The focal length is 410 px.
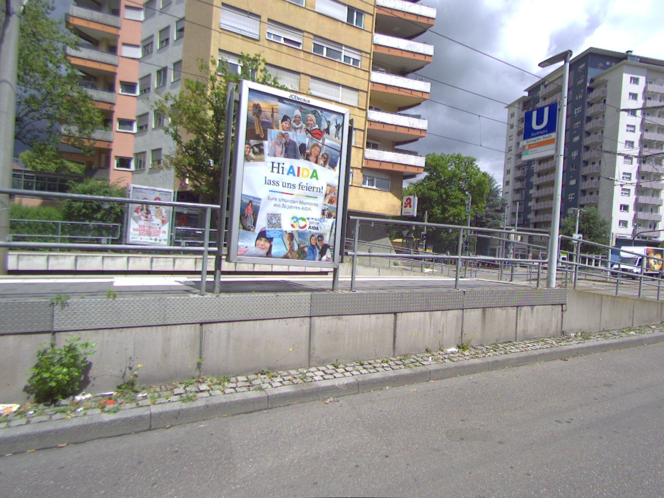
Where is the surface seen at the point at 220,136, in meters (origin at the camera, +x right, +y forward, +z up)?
(-1.17, 4.40, 1.14)

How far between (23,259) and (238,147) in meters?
9.41

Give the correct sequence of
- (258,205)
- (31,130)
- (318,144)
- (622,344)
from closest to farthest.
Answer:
1. (258,205)
2. (318,144)
3. (622,344)
4. (31,130)

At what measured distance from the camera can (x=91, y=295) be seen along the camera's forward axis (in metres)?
4.05

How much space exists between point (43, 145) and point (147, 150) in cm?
602

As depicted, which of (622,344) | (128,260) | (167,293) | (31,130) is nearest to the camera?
(167,293)

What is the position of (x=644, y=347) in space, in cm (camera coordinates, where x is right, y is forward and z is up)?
(528, 659, -159)

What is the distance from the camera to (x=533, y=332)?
6.64m

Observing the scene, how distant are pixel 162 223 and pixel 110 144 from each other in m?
22.1

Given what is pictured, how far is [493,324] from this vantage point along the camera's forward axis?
618 cm

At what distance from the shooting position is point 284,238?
182 inches

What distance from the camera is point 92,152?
32.9 meters

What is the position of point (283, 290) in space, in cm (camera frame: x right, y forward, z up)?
(-57, 485, -47)

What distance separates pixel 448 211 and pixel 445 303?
3253 centimetres

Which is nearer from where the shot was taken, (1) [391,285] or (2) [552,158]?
(1) [391,285]

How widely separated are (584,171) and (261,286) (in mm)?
89014

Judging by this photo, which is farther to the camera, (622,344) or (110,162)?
(110,162)

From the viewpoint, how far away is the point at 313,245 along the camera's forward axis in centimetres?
490

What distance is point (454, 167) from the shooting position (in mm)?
37509

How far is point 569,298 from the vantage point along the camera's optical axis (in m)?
7.10

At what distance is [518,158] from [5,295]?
25.8ft

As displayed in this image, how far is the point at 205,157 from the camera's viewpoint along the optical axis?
23.1 m
